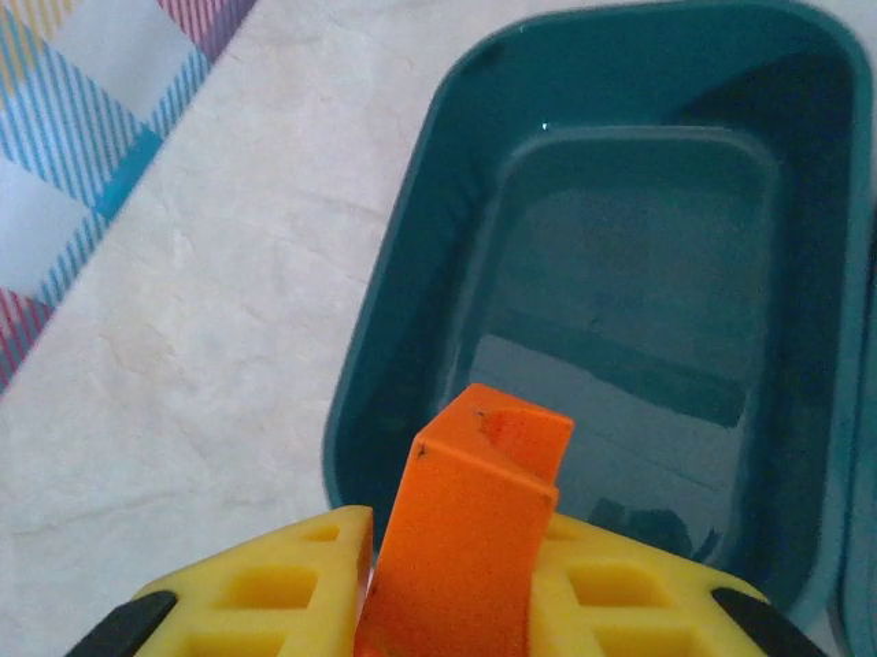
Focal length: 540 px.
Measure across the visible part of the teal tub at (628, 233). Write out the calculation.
Real size ≈ 16.4 cm
Edge pixels: (387, 236), (863, 326)
Size in pixels = √((863 − 387)² + (326 − 236)²) = 484 px
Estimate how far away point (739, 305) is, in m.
0.229
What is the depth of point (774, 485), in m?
0.191
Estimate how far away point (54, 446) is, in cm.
34.8
